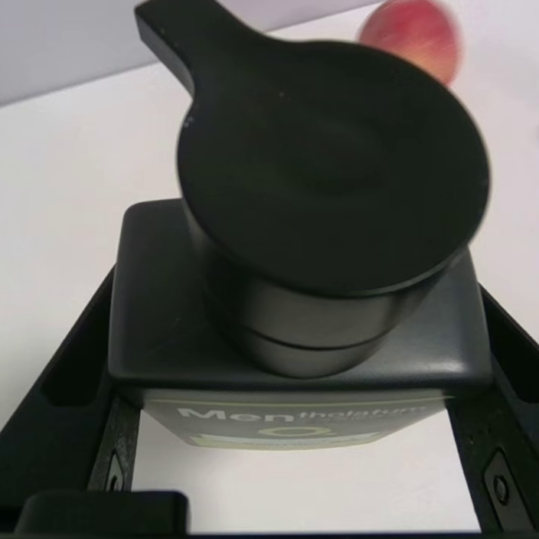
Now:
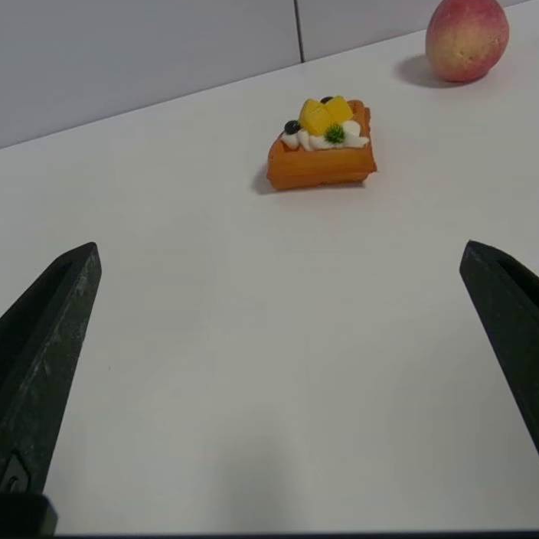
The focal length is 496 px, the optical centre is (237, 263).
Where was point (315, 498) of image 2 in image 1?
out of view
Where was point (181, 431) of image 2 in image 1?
out of view
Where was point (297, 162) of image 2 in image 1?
hidden
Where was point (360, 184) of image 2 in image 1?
hidden
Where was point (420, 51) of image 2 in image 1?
hidden
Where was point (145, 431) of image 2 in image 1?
out of view
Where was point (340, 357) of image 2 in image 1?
out of view
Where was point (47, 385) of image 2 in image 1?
on the gripper
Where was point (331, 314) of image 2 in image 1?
out of view
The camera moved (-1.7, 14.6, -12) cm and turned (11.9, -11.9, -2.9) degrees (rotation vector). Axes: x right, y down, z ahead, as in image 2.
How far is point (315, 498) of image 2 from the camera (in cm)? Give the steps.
Same point in image 1: out of view, so can't triangulate
Estimated depth ≈ 24.1 cm
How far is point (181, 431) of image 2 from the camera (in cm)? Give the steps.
Same point in image 1: out of view, so can't triangulate
Estimated depth ≈ 28.0 cm
